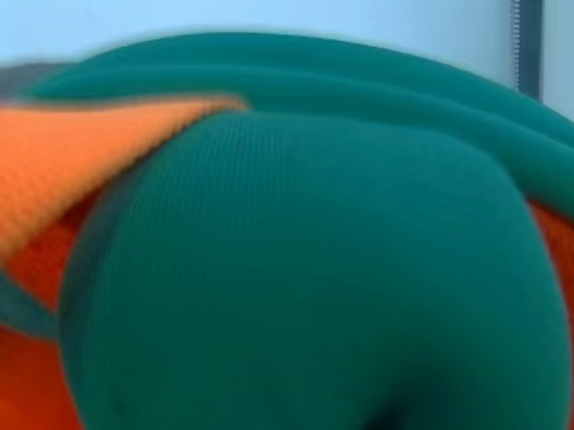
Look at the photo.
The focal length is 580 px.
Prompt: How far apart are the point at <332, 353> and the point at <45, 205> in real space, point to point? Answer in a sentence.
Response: The straight-line distance between the point at <332, 353> and the point at <45, 205> is 0.031 m.

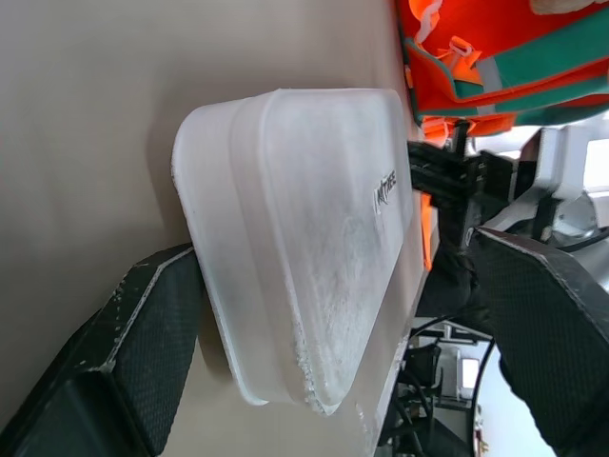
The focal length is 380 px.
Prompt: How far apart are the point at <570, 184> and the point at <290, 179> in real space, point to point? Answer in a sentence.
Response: The straight-line distance between the point at <570, 184> and the point at <290, 179> is 0.189 m.

